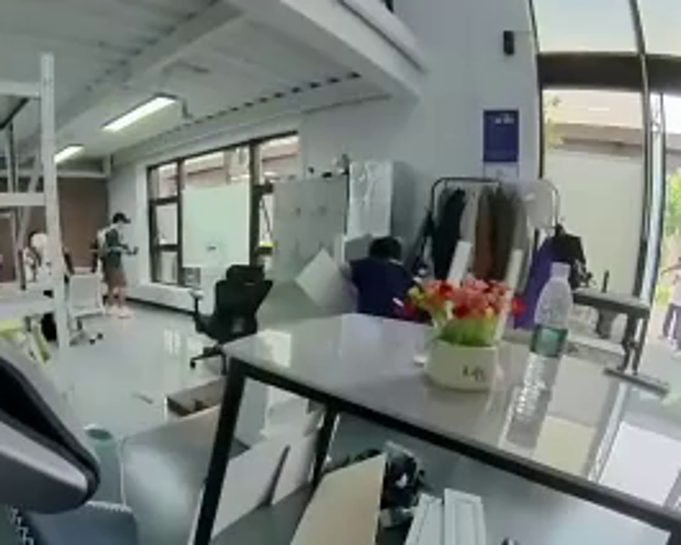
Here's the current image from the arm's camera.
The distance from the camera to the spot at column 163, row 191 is 213.1in.
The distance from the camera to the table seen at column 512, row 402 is 27.0in.
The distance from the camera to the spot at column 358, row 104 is 175.2in.
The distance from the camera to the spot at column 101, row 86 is 137.7in.
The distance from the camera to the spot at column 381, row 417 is 24.1in.
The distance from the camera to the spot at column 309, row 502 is 52.9in.
